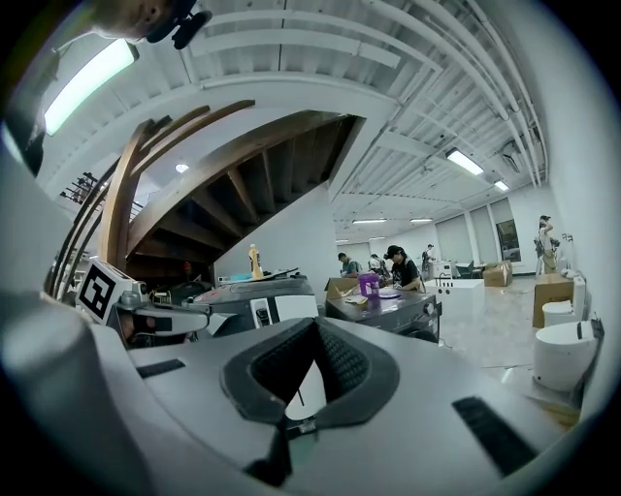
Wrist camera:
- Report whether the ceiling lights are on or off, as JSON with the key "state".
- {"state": "on"}
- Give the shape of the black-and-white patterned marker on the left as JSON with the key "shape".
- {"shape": "square"}
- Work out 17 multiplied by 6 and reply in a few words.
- It is 102
- The machine at pixel (x=261, y=296) — depth in m? Answer in a sentence.
- Along the camera's viewing axis, the machine at pixel (x=261, y=296) is 0.64 metres out.
- Could you estimate how far the point at (x=288, y=198) is from the camera in m? Answer in a sentence.
- From where the picture was taken, the point at (x=288, y=198) is about 1.92 metres away.
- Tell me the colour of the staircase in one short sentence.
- The staircase is brown.
